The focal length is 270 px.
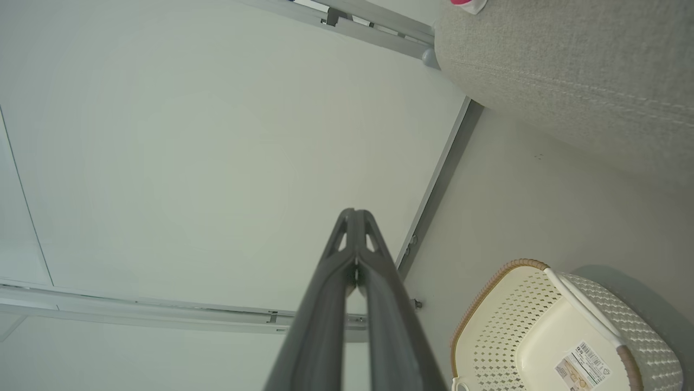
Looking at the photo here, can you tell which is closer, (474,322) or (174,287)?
(474,322)

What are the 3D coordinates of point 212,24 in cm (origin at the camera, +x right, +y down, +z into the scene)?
(-30.7, -39.1, 58.7)

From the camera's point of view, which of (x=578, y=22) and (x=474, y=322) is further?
(x=474, y=322)

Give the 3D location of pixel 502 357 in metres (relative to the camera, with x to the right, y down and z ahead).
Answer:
(0.300, 0.313, 0.505)

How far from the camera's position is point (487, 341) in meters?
0.501

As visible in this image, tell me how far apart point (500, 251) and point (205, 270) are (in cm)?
90.4

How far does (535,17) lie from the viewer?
20.1 cm

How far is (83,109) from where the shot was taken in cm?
63.3

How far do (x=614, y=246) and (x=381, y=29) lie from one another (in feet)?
2.062

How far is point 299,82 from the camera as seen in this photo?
2.178 feet

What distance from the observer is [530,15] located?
0.205 metres

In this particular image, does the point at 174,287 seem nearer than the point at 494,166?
No

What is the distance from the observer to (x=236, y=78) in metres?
0.644

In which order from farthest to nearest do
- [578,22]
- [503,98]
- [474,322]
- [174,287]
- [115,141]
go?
1. [174,287]
2. [115,141]
3. [474,322]
4. [503,98]
5. [578,22]

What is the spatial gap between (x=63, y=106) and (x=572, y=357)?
1203 mm

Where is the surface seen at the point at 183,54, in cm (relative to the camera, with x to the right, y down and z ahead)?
(-38.6, -33.3, 60.9)

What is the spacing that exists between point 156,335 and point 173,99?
0.701 metres

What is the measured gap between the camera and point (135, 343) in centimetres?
78.2

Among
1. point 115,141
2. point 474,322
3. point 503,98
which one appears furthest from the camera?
point 115,141

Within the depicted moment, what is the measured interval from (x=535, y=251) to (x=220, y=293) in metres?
0.976

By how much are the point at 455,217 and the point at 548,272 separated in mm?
470

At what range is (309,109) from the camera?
696 mm

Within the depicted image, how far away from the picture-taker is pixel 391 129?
74.3 centimetres
